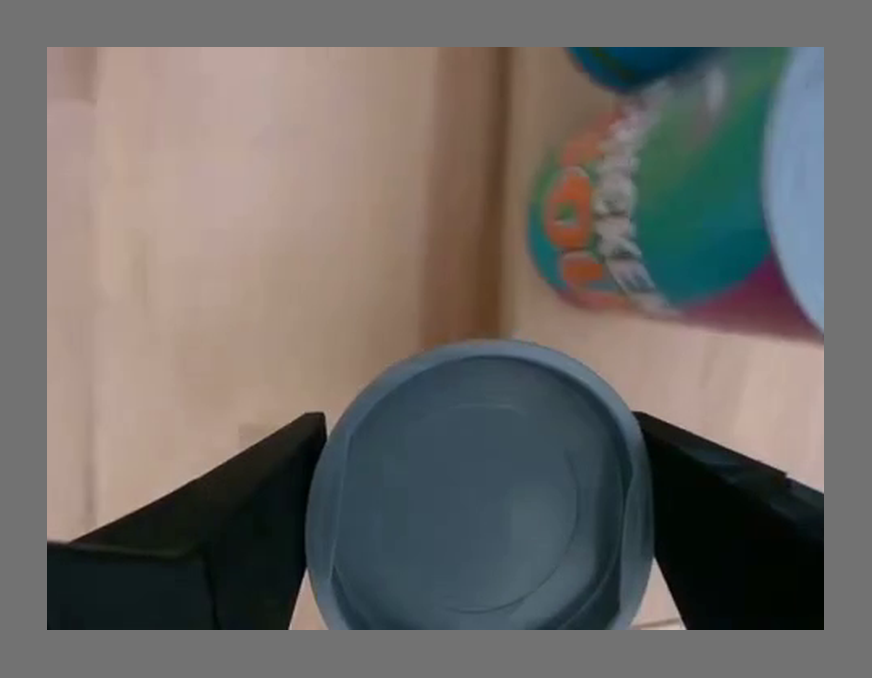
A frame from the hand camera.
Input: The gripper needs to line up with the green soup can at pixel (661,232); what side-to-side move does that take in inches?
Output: right: 1.6 in
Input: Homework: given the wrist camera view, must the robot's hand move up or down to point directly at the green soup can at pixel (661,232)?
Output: up
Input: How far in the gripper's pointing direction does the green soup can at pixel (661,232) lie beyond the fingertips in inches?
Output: 0.8 in
